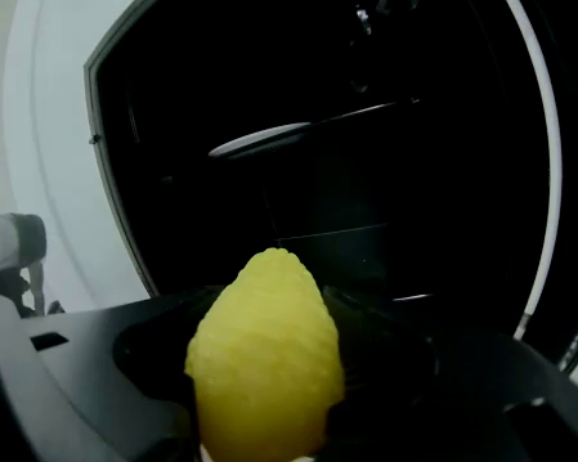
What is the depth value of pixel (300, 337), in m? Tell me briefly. Looking through the camera, pixel (300, 337) is about 0.075 metres away.
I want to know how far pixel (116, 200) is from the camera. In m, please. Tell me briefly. The z-distance from the camera to pixel (116, 200) is 0.168 metres.
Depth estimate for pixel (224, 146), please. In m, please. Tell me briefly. Pixel (224, 146) appears at a camera distance of 0.241 metres.
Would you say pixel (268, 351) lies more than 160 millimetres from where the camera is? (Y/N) N.
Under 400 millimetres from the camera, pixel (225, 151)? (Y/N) Y.
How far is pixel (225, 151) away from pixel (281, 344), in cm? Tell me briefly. The actual distance between pixel (225, 151) and pixel (281, 344) is close to 24.9 centimetres.
